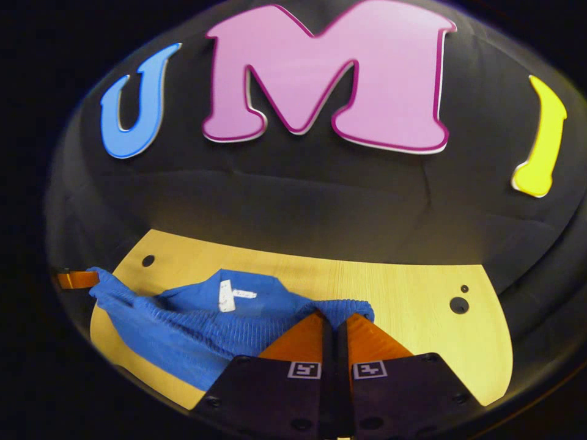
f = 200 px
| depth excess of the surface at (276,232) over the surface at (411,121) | 24.2 centimetres. |
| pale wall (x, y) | Not in this picture. |
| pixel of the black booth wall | (317,201) |
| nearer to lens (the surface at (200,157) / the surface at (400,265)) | The surface at (200,157). |
